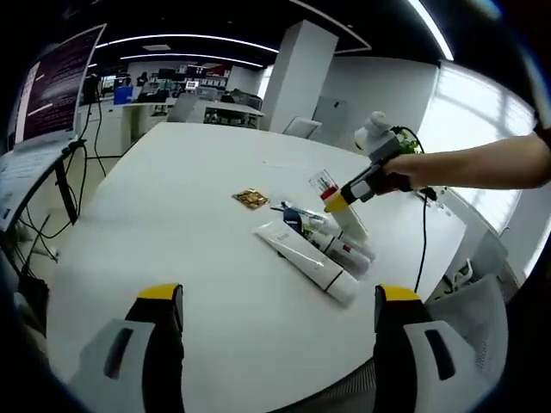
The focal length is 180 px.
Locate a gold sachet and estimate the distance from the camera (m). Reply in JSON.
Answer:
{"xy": [250, 199], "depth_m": 0.400}

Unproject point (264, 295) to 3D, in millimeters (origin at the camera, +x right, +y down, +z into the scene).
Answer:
(-20, 118, 219)

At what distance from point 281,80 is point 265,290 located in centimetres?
303.3

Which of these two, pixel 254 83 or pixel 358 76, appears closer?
pixel 358 76

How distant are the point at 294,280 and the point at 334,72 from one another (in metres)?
4.265

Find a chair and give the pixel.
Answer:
(469, 301)

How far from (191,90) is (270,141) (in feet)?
15.254

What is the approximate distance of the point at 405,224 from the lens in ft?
1.778

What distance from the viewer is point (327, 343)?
174 mm

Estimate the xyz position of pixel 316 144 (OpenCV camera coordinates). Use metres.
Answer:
(0.262, -0.435, 1.231)

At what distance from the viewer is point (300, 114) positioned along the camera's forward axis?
2.898 m

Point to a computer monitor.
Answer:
(47,95)

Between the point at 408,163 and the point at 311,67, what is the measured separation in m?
3.084

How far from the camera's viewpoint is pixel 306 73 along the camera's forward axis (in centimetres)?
240.1

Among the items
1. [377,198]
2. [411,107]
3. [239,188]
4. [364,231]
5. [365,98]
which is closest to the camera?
[364,231]

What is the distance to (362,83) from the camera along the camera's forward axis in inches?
100.06

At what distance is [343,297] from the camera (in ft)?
0.736

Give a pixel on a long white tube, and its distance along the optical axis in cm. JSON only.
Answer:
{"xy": [303, 262], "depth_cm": 26.4}

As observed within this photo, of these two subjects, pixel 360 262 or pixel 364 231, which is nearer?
pixel 360 262

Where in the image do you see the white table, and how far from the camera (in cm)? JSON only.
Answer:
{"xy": [172, 232], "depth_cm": 25.7}

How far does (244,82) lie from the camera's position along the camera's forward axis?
5.455 metres

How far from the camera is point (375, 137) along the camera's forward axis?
0.252m
